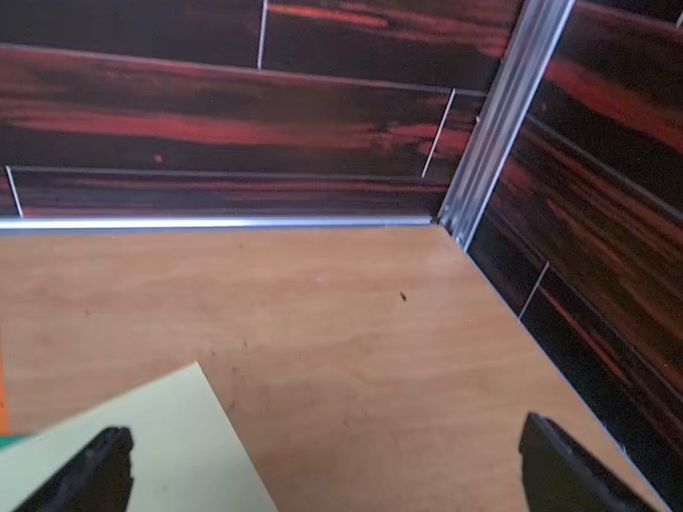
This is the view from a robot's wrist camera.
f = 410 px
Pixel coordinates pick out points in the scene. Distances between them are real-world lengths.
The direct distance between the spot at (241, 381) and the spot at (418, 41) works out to 347 millimeters.
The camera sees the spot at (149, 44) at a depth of 345 millimeters.
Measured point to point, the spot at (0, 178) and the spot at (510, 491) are 503 millimeters apart.
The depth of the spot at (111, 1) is 317 millimeters.
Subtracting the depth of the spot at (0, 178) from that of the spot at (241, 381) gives -73 millimeters.
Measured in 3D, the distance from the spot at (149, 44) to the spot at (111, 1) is 41 millimeters.
